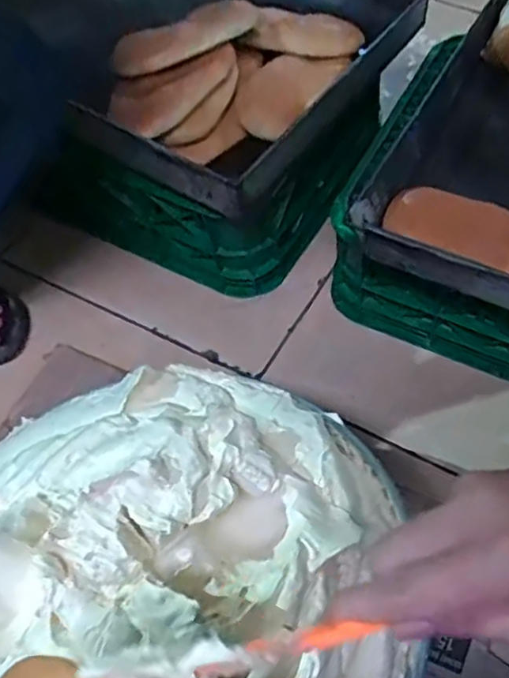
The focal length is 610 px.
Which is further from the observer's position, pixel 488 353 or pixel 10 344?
pixel 10 344

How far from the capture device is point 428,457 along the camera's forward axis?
0.677 metres

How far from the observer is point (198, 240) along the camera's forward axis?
79.4 cm

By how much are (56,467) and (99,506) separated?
0.233 feet

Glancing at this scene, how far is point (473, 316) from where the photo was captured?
682mm

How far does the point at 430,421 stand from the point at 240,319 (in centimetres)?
29.3

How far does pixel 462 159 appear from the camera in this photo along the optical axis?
0.676m

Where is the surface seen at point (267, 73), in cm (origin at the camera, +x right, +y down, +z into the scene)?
(2.3, -30.0, 77.5)

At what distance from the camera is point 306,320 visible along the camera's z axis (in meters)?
0.799

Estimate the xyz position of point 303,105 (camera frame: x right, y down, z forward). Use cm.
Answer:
(6.2, -26.3, 76.1)

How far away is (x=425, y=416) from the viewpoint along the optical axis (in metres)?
0.708

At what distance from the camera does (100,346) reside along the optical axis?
81.7 centimetres

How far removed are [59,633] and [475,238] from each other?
0.523 m

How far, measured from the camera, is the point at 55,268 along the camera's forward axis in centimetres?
90.7

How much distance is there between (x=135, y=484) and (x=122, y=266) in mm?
547

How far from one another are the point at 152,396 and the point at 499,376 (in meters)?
0.433

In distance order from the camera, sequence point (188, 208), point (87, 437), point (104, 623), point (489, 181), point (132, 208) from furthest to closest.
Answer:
point (132, 208) → point (188, 208) → point (489, 181) → point (87, 437) → point (104, 623)

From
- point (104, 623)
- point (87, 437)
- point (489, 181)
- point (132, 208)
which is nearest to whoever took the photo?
point (104, 623)

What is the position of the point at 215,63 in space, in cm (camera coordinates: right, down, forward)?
(-3.6, -29.9, 76.1)

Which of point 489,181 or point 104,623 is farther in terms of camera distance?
point 489,181

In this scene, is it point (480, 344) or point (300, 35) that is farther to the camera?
point (300, 35)

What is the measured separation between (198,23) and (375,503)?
59.8 cm

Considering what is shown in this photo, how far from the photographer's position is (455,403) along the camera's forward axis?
0.716m
